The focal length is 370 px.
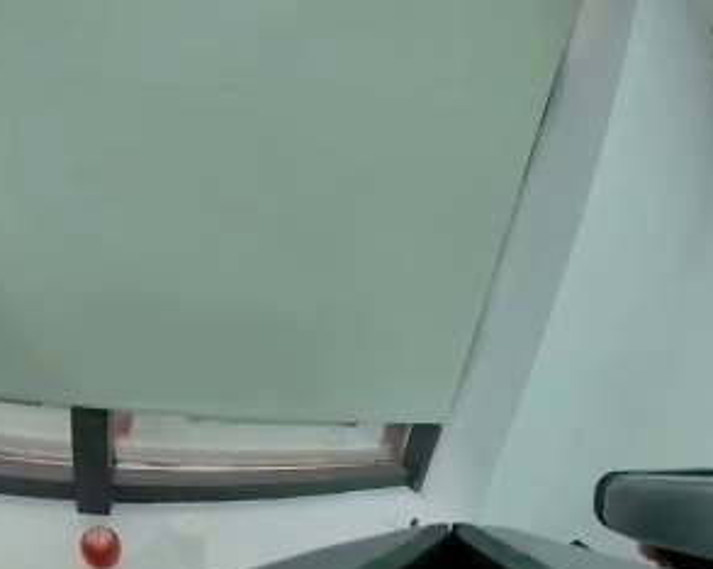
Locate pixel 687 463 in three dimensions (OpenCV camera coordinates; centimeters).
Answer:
(141.1, 74.7, 105.1)

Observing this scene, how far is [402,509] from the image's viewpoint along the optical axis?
3.149 feet

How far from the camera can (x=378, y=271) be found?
0.83 m

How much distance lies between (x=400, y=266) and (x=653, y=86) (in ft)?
3.34

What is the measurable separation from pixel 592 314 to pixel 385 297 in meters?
0.61

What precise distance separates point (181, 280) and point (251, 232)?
152 mm

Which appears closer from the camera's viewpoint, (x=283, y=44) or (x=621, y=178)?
(x=283, y=44)

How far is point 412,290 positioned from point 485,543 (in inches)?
31.74

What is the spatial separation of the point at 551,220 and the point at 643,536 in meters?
0.94

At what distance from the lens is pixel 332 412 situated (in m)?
0.83

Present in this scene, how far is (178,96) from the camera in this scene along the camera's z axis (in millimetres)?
617

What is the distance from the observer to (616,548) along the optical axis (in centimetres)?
113.6

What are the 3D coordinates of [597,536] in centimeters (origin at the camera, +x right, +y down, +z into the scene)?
(109.4, 118.4, 122.4)

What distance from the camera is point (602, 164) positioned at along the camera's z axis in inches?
32.27

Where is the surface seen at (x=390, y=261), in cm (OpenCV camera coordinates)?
(7.5, -5.3, 84.2)

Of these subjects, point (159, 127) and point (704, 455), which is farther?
point (704, 455)

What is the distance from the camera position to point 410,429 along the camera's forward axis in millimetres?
1155

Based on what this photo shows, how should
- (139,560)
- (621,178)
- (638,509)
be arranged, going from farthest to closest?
(621,178) > (139,560) > (638,509)

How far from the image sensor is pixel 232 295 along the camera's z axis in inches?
27.89

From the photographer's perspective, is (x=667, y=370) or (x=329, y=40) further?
(x=667, y=370)

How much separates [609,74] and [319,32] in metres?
0.78

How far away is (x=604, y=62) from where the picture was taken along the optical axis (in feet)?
2.81

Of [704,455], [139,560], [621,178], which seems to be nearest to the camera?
[139,560]
